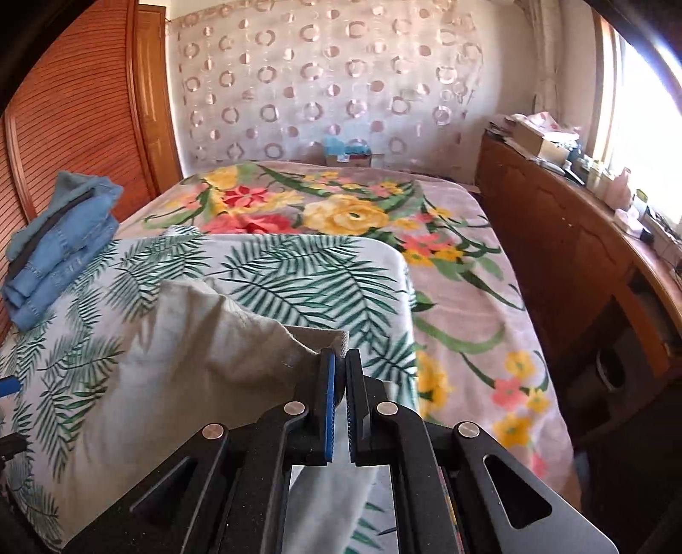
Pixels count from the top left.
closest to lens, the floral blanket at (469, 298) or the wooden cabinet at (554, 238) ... the floral blanket
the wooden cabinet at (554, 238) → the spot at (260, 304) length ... 49.5 inches
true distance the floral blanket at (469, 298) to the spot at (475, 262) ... 6.5 inches
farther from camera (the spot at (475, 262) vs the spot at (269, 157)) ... the spot at (269, 157)
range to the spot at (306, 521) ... 4.1 inches
